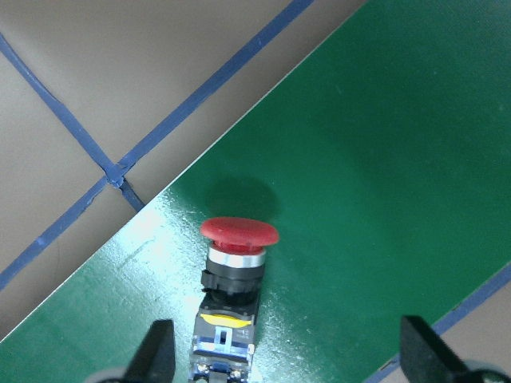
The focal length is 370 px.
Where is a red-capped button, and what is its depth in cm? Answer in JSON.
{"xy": [235, 235], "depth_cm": 18.4}
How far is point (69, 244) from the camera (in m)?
0.279
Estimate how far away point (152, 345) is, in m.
0.123
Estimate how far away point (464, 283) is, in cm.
18.9
